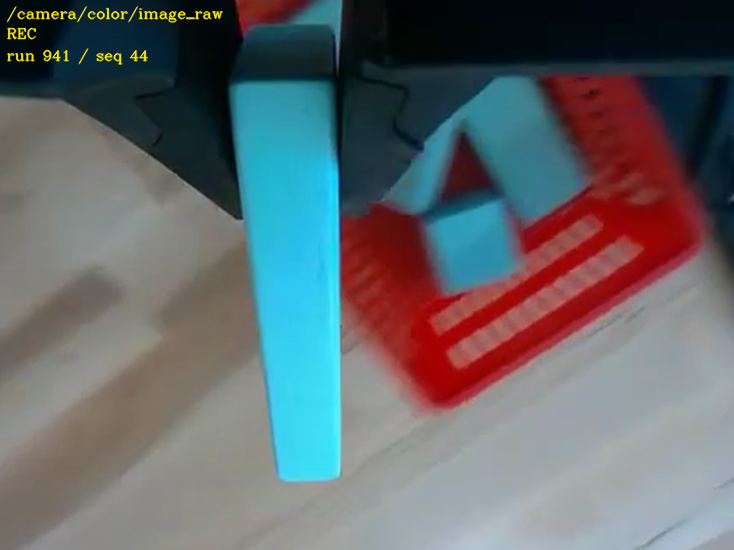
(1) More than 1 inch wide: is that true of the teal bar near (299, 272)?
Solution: No.
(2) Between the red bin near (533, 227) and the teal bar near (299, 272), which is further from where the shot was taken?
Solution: Of the teal bar near (299, 272) and the red bin near (533, 227), the more remote from the camera is the red bin.
